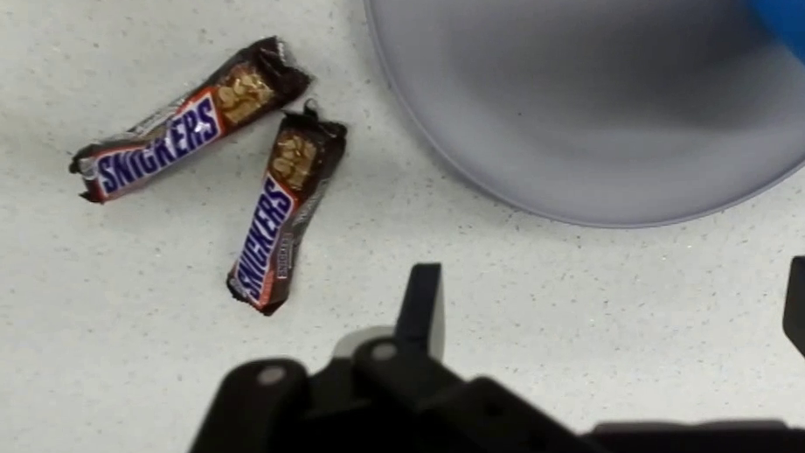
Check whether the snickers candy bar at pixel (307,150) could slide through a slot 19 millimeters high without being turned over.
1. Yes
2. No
2
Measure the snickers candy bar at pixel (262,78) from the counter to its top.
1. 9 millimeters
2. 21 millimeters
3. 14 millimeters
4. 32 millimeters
4
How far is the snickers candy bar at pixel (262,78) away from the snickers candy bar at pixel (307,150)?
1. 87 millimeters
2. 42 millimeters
2
